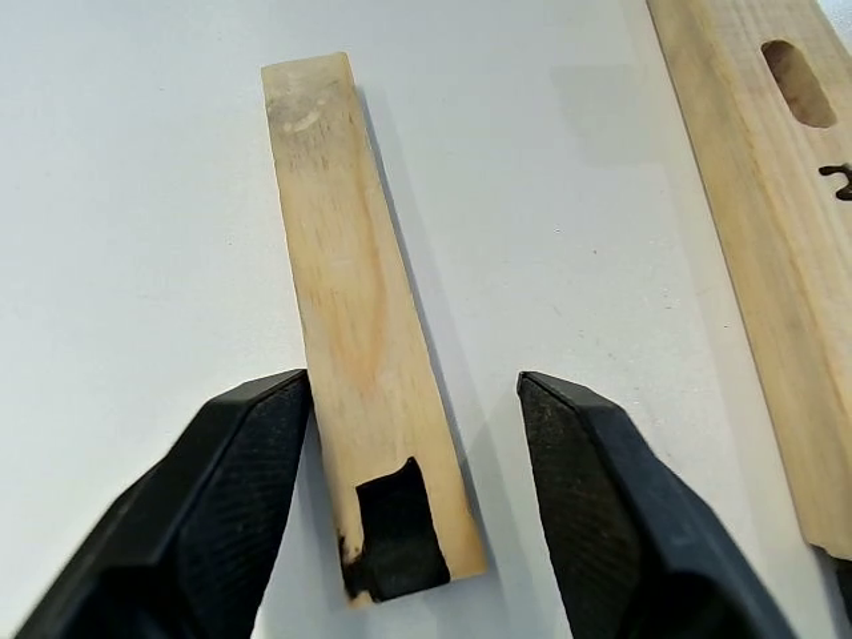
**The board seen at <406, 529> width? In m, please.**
0.027 meters

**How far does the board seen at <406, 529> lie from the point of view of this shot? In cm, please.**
8.3 centimeters

